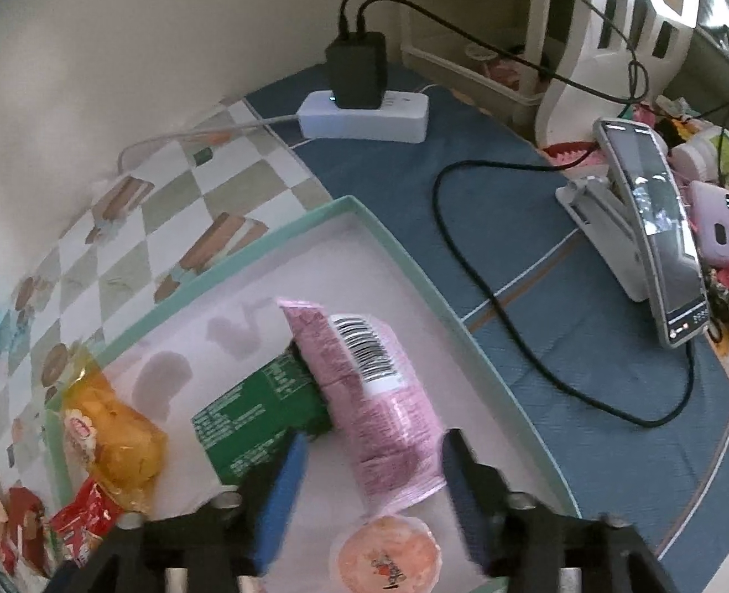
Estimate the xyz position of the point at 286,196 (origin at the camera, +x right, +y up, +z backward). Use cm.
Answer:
(-6.2, 8.1, -26.1)

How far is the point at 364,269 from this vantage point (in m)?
0.219

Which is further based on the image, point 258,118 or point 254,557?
point 258,118

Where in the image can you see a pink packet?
(369, 393)

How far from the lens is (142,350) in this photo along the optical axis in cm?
20.5

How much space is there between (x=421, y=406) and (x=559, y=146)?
0.941ft

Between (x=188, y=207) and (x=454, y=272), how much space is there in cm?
23.6

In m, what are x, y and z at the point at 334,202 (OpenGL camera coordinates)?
(-0.019, 0.060, -0.212)

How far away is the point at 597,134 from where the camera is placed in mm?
175

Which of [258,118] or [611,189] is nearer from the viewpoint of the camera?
[611,189]

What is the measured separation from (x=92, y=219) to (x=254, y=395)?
338 mm

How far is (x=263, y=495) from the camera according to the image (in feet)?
0.240

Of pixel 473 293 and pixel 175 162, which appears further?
pixel 175 162

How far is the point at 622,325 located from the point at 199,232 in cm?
33.0

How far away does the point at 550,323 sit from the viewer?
0.629 feet

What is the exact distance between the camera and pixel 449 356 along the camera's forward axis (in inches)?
7.29

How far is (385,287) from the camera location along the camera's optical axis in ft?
0.695

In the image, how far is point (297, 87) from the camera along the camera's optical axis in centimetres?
36.5

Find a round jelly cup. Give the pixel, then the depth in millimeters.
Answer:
[386,560], 109 millimeters
